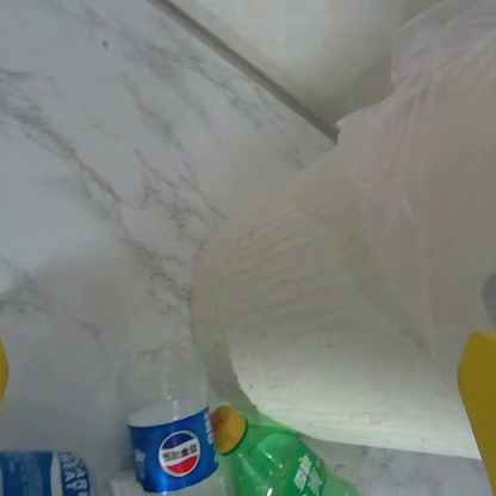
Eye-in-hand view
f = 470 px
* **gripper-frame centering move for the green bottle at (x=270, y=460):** right by 2.8 centimetres, then down by 26.1 centimetres
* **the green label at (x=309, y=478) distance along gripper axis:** 13.3 centimetres
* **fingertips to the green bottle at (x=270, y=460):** 29.8 centimetres
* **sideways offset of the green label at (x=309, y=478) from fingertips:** right by 5.8 centimetres
